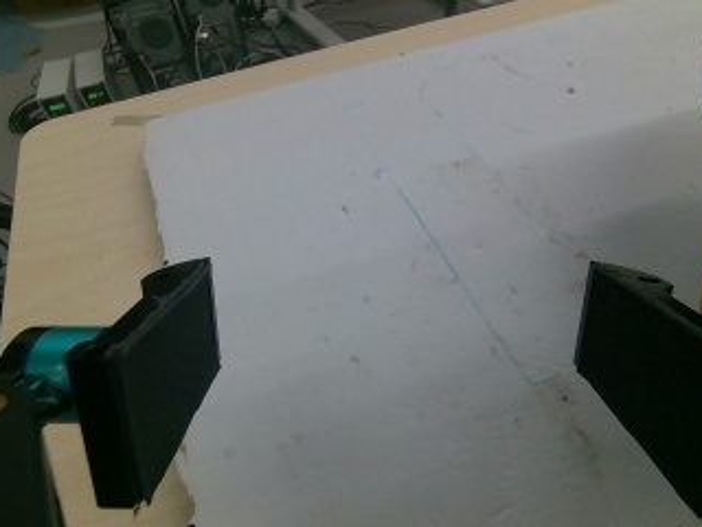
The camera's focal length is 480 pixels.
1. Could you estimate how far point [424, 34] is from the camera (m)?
0.395 m.
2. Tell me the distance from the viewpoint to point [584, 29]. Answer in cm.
That's 36.7 cm.
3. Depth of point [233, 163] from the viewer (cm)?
It's roughly 29.8 cm from the lens.
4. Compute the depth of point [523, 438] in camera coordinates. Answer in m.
It's about 0.183 m away.
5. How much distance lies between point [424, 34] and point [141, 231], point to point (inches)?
Approximately 10.9 in.
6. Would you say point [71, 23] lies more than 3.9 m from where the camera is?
No.
